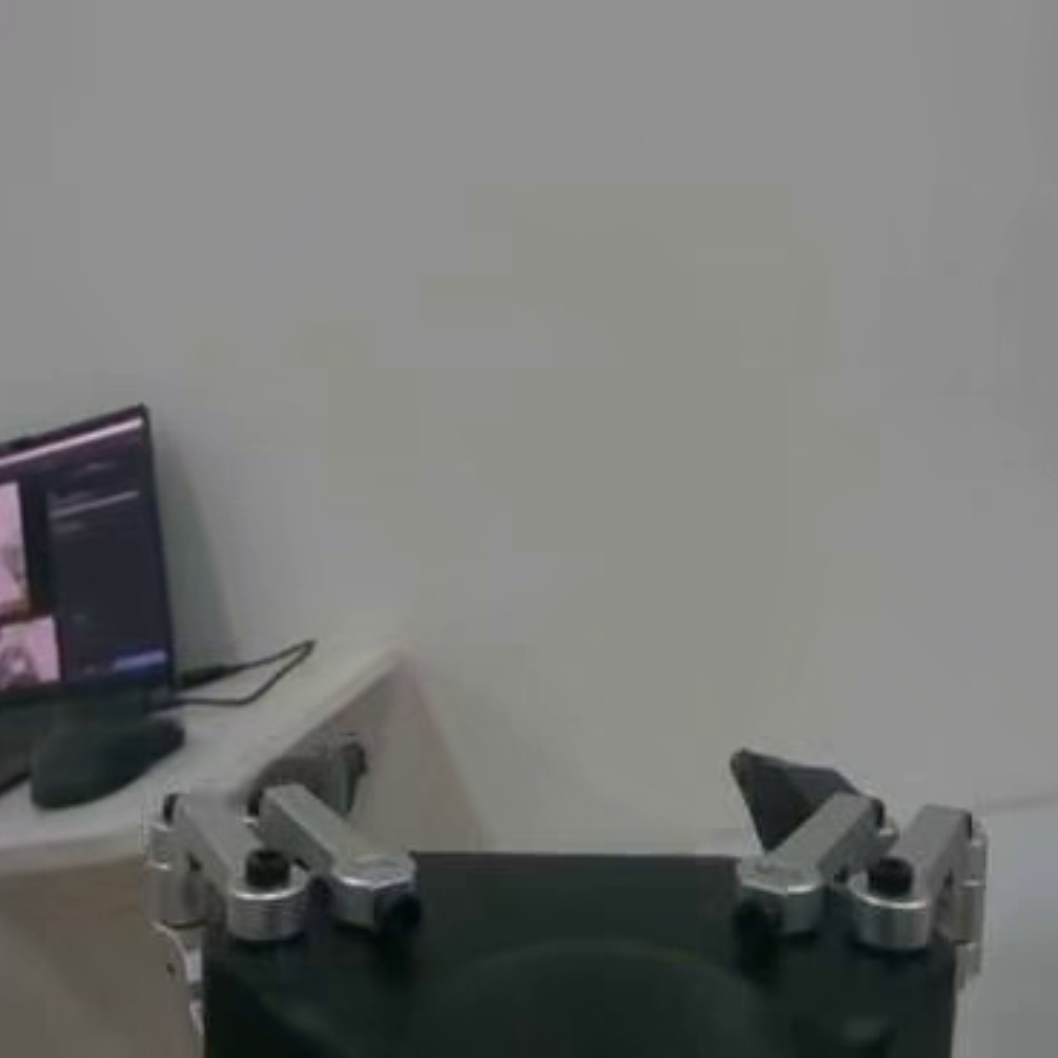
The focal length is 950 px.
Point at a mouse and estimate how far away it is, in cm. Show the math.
Position in the image: (104, 757)
Edges: (29, 776), (183, 737)
Span in pixels = √((183 - 29)² + (776 - 737)²) = 159 px
Physical span ≈ 9.6 cm
Depth = focal length × physical span / span in pixels = 950 × 9.6 / 159 = 57.4 cm
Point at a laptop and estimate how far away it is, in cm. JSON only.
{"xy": [10, 562], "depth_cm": 88.3}
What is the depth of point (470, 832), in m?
0.822
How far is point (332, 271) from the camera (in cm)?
79.7
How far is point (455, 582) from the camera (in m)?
0.798
